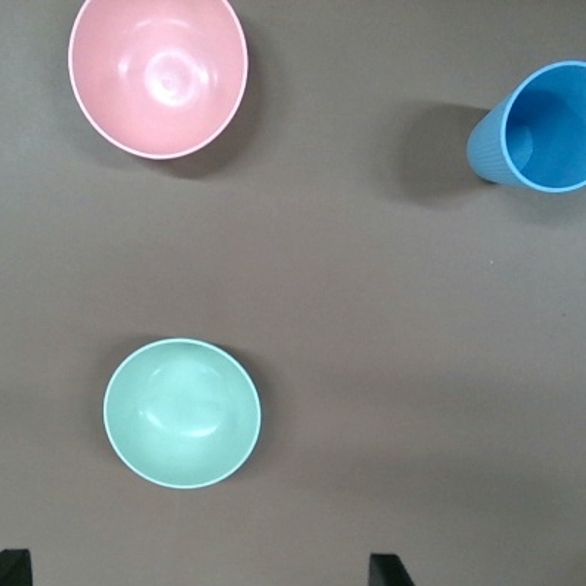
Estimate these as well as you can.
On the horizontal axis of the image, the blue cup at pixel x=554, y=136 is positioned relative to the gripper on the right.
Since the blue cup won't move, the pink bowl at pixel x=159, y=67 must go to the right in the image to meet it.
